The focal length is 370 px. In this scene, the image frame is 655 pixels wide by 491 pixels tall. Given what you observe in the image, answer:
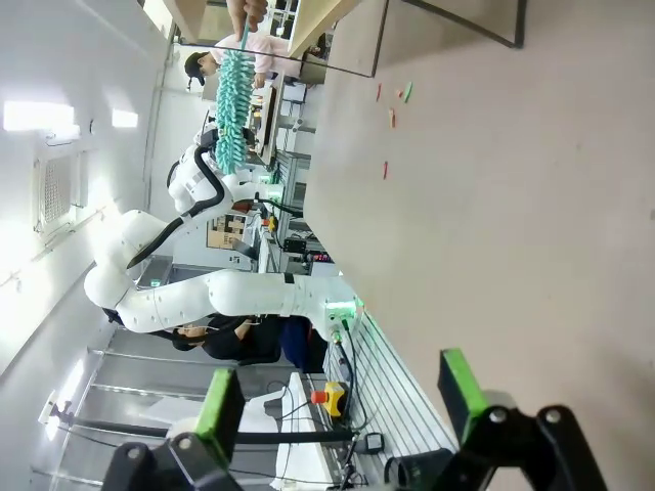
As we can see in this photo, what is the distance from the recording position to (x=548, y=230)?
276 mm

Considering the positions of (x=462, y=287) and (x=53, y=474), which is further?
(x=53, y=474)

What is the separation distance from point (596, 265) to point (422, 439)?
48.7 centimetres

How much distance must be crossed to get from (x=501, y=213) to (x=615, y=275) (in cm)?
16.4

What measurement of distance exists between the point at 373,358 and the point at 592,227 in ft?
2.156

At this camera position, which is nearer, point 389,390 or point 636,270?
point 636,270

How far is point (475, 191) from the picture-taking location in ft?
1.318

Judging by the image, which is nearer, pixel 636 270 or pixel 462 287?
pixel 636 270

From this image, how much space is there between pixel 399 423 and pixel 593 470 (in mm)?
678

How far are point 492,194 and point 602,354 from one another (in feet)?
0.707

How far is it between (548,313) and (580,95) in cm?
18.2

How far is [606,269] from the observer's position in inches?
8.13

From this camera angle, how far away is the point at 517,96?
1.044ft

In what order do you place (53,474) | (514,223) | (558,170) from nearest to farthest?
(558,170), (514,223), (53,474)

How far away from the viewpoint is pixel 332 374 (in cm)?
107.2

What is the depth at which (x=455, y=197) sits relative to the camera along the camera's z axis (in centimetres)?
44.5

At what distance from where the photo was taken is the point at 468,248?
1.343 ft

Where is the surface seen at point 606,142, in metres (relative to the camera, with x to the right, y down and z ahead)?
(0.208, -0.083, 0.205)

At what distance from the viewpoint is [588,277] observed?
224 millimetres

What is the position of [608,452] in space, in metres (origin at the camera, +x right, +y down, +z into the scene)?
(0.194, 0.132, 0.170)

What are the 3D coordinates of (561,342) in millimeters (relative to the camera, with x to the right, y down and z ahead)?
(189, 67, 246)

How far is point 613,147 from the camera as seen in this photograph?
199 mm

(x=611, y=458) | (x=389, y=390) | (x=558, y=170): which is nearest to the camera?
(x=611, y=458)
